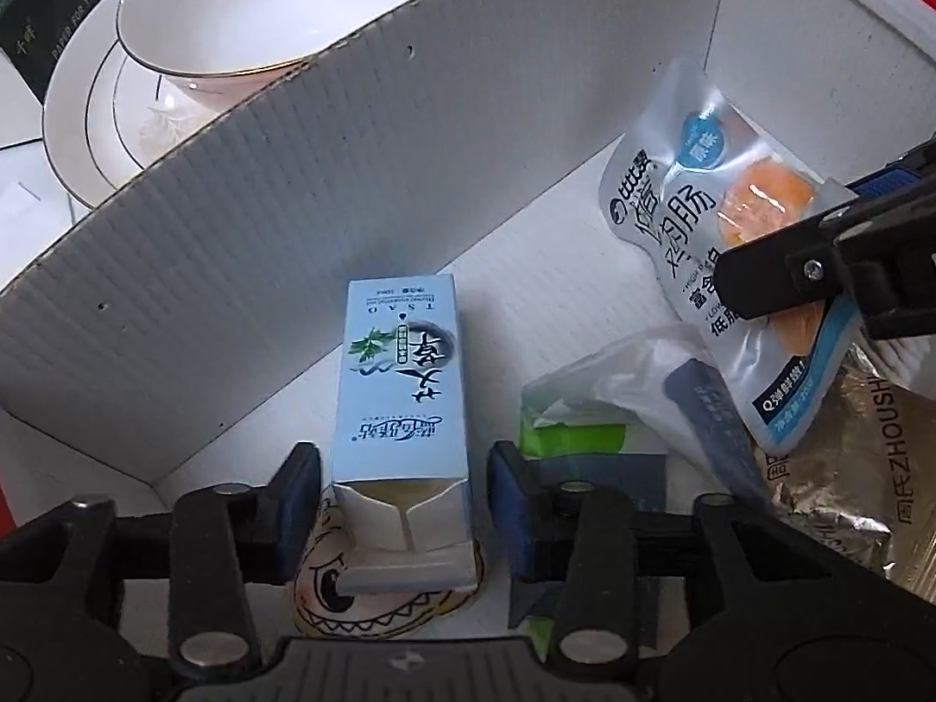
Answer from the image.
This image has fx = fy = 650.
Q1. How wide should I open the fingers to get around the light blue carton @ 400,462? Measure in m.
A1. Maybe 0.03 m.

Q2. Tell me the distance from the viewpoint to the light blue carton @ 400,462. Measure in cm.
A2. I'd estimate 14 cm.

